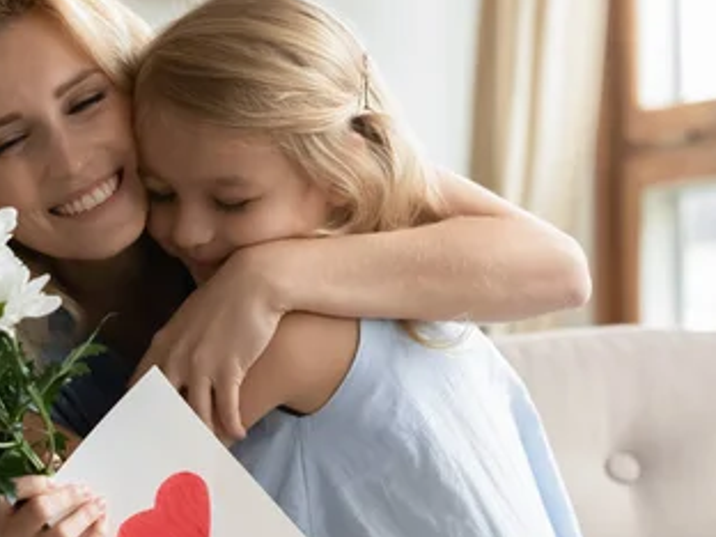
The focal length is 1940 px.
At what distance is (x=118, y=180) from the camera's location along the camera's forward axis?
1506 millimetres

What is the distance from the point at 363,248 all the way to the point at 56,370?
288 mm

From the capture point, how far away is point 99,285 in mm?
1649

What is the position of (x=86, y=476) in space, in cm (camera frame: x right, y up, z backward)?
(-17, -13, -122)

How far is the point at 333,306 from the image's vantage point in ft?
4.54

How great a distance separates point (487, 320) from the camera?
4.93 feet

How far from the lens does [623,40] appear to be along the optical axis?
372cm

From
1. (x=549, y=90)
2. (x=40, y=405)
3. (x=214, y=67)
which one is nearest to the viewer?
(x=40, y=405)

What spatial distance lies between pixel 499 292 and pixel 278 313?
21 centimetres

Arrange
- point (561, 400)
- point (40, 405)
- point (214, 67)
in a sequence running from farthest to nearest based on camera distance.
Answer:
point (561, 400) → point (214, 67) → point (40, 405)

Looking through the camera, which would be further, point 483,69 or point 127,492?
point 483,69

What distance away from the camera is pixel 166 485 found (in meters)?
1.24

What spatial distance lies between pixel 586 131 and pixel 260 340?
227 cm

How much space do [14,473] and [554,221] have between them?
7.96 feet

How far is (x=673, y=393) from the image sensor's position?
2.29 meters

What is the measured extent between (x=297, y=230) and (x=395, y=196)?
0.28 ft

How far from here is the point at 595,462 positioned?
88.0 inches

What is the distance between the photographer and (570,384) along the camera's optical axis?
7.45 ft

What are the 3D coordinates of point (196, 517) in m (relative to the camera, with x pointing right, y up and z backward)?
(-0.10, -0.16, -1.25)

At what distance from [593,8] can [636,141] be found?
29 cm

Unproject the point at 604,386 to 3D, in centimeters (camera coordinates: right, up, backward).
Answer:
(29, -14, -228)

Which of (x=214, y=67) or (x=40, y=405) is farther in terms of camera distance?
(x=214, y=67)

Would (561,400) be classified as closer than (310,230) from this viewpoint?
No
